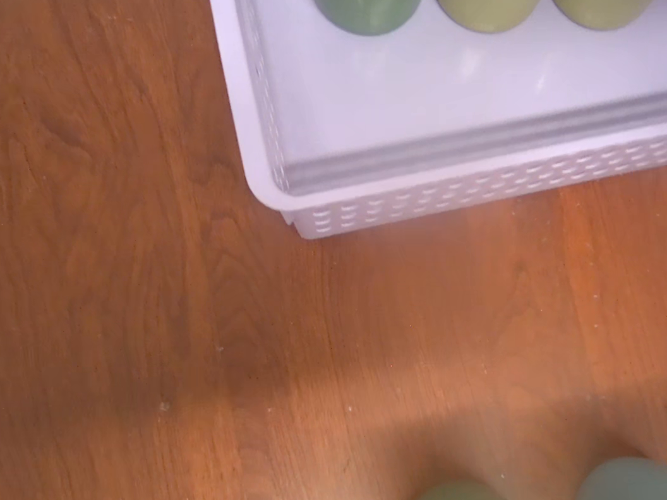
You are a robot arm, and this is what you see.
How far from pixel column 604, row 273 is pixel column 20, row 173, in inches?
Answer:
14.8in
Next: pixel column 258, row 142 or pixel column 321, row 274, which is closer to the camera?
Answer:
pixel column 258, row 142
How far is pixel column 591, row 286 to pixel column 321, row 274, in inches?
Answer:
7.0in
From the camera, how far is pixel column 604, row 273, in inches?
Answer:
10.4in
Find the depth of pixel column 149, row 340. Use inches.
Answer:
10.4in
